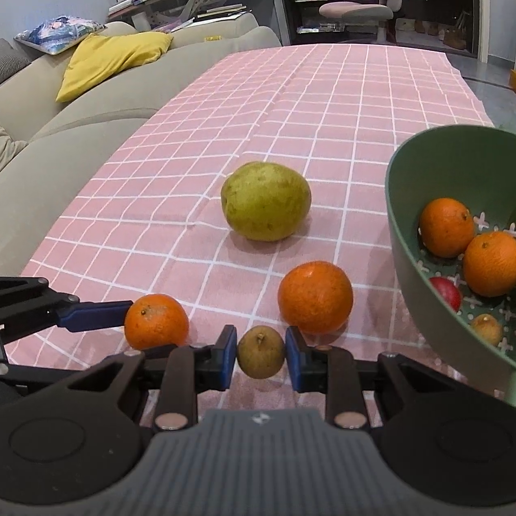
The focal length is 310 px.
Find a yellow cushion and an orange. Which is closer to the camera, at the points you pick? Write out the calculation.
Yellow cushion: at (97, 59), depth: about 87.1 cm
Orange: at (315, 294), depth: about 16.6 cm
Depths: 16.6 < 87.1
Answer: orange
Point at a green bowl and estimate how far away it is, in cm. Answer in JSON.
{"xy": [484, 167], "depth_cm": 18.8}
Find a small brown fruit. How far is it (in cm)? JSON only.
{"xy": [260, 349], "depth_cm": 12.4}
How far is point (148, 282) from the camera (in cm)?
24.5
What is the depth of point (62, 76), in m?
0.870
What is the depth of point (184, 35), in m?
1.074
